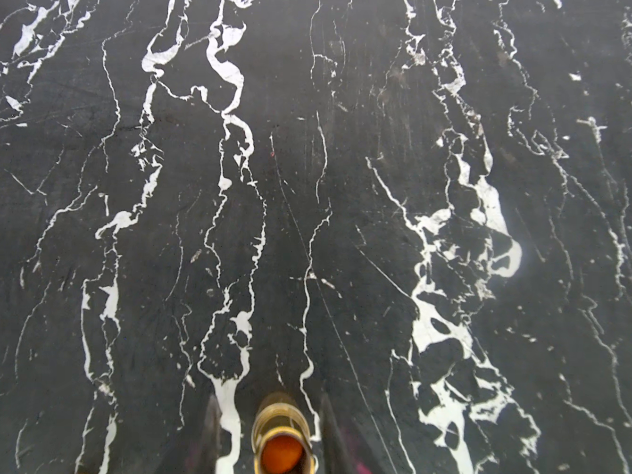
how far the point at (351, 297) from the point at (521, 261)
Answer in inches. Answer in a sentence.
The straight-line distance between the point at (351, 297) and the point at (521, 261) is 3.5 inches.
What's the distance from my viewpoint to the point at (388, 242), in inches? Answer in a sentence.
The camera is separated from the point at (388, 242) by 6.6 inches.
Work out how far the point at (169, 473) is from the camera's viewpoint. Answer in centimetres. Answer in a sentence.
The range from the camera to the point at (169, 473) is 6.3 centimetres.
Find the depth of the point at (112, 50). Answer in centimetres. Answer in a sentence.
From the lens, the point at (112, 50) is about 17.9 centimetres away.
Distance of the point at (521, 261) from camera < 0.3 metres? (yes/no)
yes
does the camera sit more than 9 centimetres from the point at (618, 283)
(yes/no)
yes
